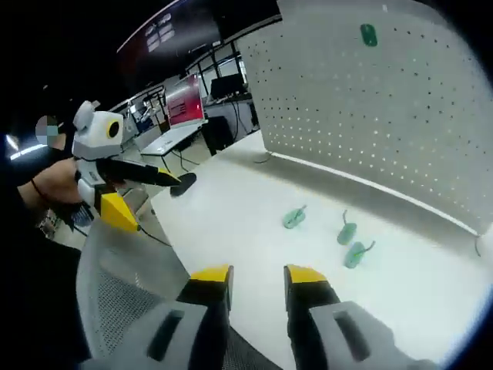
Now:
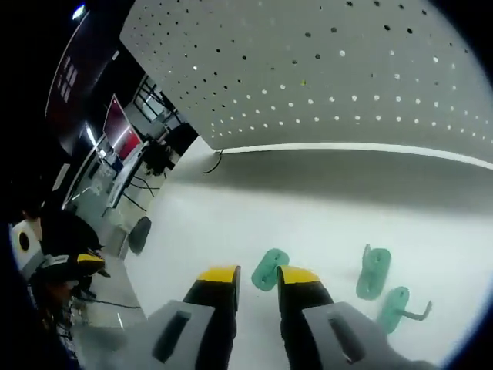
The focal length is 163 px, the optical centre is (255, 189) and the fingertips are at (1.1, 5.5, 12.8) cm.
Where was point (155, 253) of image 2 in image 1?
[194, 204]
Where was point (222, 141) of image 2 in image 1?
[277, 147]
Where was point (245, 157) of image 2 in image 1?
[289, 163]
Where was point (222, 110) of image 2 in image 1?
[288, 129]
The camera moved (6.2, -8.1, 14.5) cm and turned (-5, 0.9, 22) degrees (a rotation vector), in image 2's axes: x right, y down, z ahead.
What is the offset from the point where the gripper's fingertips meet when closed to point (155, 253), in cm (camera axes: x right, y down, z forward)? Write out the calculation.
Match in image 1: (194, 204)
Lens distortion: too large to triangulate
Depth by eye ≈ 26.7 cm
Right of the camera ≈ -20.3 cm
Down from the camera ≈ 13.1 cm
Offset = (right, down, depth) - fingertips = (-20.3, 13.1, 26.7) - (1.1, 5.5, 12.8) = (-21.4, 7.6, 13.9) cm
Would the fingertips close on that exact spot? no
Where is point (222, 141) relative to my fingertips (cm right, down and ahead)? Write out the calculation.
Match in image 1: (277, 147)
Lens distortion: small
Without the rotation = (277, 147) rotated by (5, -0.9, -22) degrees = (255, 127)
Shift in x = 255 - 222 = 33 px
Pixels from centre = 255 - 255 = 0 px
Depth = (focal length · move right - pixels from centre · move ahead) / shift = (163 · 6.2 - 0 · 14.5) / 33 = (1010.6 - 0) / 33 = 1010.6 / 33 = 30.6 cm
Right of the camera ≈ -6.6 cm
Down from the camera ≈ -9.4 cm
Offset = (right, down, depth) - fingertips = (-6.6, -9.4, 30.6) - (1.1, 5.5, 12.8) = (-7.7, -14.9, 17.8) cm
Would the fingertips close on that exact spot? no
